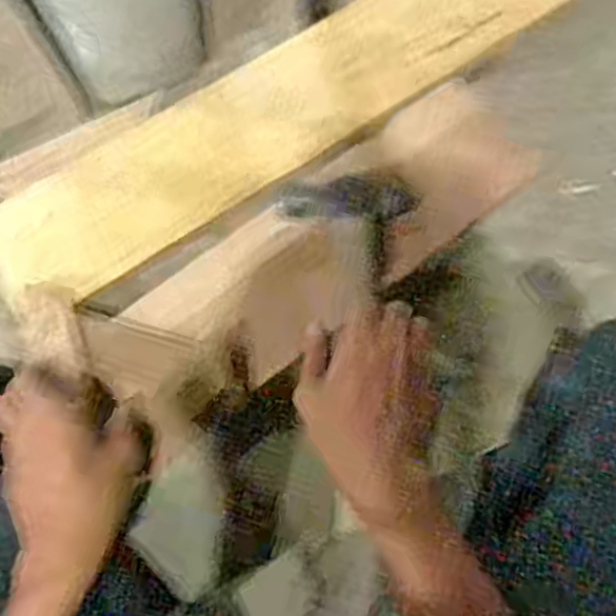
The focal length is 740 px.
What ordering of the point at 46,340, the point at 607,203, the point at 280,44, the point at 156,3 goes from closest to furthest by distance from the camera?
1. the point at 46,340
2. the point at 156,3
3. the point at 280,44
4. the point at 607,203

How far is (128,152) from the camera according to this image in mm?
614

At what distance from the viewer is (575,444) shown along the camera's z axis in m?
0.524

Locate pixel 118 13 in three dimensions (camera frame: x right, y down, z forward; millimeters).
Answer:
(-151, -235, 575)

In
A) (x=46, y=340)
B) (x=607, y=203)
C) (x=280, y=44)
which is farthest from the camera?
(x=607, y=203)

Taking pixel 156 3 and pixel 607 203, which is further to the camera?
pixel 607 203

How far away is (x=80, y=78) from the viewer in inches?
23.51

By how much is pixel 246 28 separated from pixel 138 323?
27.3 cm

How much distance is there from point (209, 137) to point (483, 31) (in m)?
0.253

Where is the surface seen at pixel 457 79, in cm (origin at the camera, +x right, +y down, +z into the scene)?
(12.6, -19.2, 62.4)

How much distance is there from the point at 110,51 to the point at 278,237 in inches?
8.34

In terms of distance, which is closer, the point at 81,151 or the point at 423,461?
the point at 423,461

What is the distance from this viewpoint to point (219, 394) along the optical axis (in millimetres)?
532

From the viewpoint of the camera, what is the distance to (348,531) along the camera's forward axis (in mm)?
505

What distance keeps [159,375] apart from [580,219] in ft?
2.516

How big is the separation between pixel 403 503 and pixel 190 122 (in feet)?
1.151

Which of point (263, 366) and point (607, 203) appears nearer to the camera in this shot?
point (263, 366)

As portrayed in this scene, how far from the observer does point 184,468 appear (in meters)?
0.525

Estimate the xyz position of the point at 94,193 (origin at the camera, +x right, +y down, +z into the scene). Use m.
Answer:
(-0.175, -0.094, 0.597)

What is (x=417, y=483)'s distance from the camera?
0.518 meters

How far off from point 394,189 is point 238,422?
0.216 m

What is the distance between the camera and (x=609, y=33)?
3.918ft

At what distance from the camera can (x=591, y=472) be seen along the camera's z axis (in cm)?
51.4
